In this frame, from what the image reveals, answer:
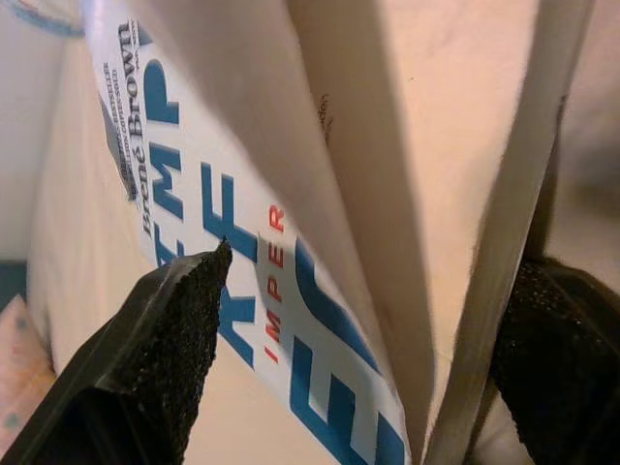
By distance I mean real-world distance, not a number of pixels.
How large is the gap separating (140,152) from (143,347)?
131 millimetres

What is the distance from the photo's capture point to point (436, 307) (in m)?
0.082

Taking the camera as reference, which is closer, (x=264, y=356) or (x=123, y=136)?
(x=264, y=356)

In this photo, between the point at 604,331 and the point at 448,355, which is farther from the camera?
the point at 448,355

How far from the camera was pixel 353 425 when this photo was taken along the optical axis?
9.8 centimetres

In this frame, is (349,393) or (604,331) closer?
(604,331)

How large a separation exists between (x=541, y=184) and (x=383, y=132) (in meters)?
0.033

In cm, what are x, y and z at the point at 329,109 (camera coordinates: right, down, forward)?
(0.4, -2.8, 9.2)

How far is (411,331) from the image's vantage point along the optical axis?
0.086 metres

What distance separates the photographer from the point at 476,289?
0.258ft

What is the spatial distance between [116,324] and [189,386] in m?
0.020

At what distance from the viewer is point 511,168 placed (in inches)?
2.89

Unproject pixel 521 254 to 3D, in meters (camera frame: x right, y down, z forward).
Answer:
(0.042, 0.005, 0.079)

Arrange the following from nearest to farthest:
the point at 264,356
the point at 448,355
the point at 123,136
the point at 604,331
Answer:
the point at 604,331
the point at 448,355
the point at 264,356
the point at 123,136

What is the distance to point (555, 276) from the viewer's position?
0.073 m

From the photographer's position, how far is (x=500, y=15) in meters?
0.065

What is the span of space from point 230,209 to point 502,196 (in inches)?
3.14

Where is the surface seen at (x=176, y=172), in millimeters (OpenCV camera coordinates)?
(-51, -21, 149)

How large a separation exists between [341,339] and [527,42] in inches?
2.78

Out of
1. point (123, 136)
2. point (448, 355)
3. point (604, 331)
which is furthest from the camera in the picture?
point (123, 136)

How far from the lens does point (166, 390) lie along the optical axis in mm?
68

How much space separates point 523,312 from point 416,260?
0.073 ft

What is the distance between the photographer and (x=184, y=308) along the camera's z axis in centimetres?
7.5
